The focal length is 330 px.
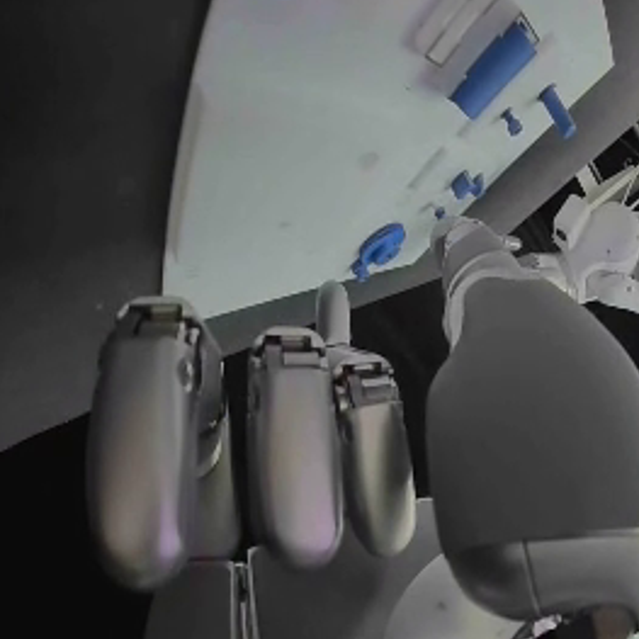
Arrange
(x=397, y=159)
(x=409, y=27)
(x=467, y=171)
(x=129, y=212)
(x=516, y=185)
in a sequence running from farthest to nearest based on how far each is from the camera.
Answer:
(x=516, y=185) > (x=467, y=171) > (x=397, y=159) > (x=129, y=212) > (x=409, y=27)

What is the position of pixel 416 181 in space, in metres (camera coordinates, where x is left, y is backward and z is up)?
(-0.090, -0.292, 0.108)

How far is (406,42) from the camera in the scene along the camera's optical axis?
0.516 ft

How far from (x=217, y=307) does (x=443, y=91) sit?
0.236 metres

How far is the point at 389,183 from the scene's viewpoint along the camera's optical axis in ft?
0.905

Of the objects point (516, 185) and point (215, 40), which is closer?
point (215, 40)

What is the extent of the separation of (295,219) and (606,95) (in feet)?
1.451

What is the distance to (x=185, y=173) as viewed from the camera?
170mm

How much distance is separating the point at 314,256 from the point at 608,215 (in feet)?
1.168

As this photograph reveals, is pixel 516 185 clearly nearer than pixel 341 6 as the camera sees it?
No

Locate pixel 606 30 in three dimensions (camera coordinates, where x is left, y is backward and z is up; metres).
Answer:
(-0.247, -0.173, 0.224)

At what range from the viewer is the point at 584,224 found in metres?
0.299

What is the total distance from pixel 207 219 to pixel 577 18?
0.305 m

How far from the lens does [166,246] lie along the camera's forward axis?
0.219 meters

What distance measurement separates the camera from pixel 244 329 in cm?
41.4

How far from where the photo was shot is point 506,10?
0.436 ft

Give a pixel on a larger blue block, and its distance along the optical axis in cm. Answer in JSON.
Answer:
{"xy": [492, 71], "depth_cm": 16.0}

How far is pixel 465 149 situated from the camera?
27.8 centimetres
